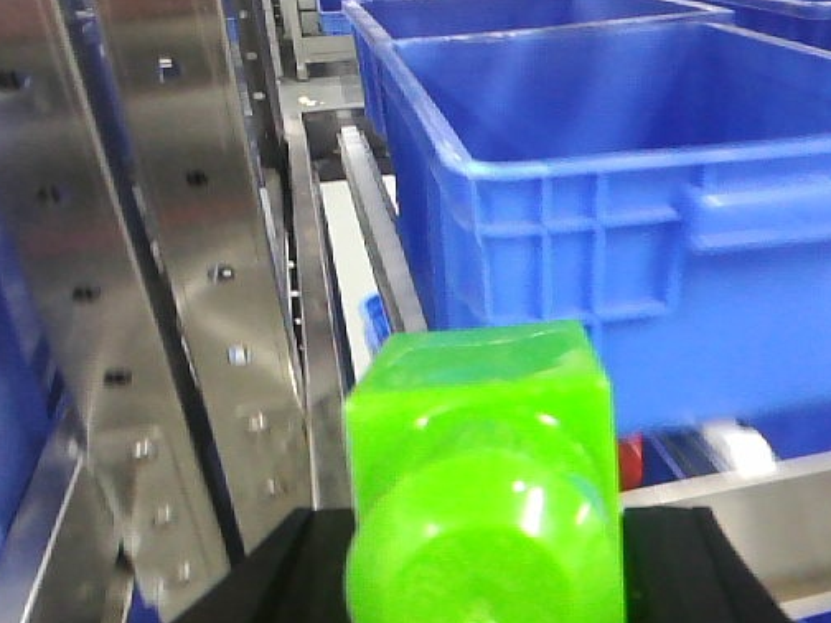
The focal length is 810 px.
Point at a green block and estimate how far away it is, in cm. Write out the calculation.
Position in the image: (475, 447)
Edge pixels: (348, 551), (623, 538)
Apparent span = sqrt((623 - 348)^2 + (551 - 538)^2) = 275 px
Physical span: about 3.2 cm
Depth = focal length * physical span / apparent span = 810 * 3.2 / 275 = 9.4 cm
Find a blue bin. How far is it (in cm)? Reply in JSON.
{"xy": [673, 218], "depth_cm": 38.7}
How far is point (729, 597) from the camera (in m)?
0.095
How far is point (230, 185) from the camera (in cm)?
36.5
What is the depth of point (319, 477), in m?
0.471
